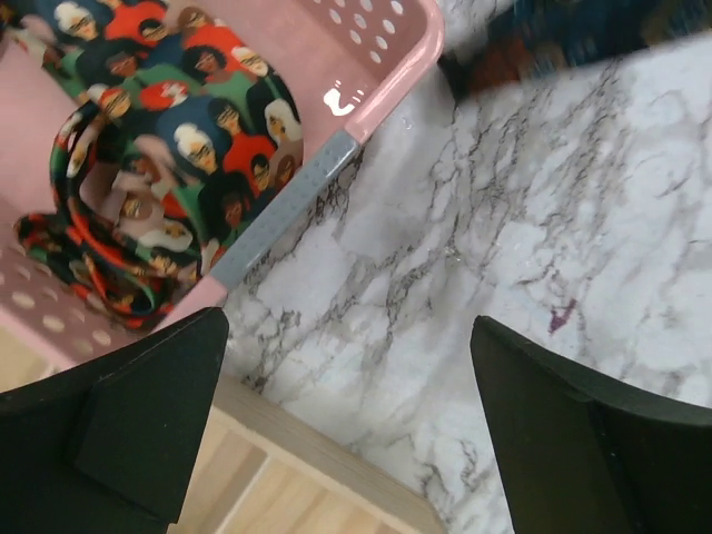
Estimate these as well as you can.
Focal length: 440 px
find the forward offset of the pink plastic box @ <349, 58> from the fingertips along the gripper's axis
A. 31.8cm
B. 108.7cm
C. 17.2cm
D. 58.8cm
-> C
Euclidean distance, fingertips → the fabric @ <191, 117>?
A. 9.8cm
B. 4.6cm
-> A
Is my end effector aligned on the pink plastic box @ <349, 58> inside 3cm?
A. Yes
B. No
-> A
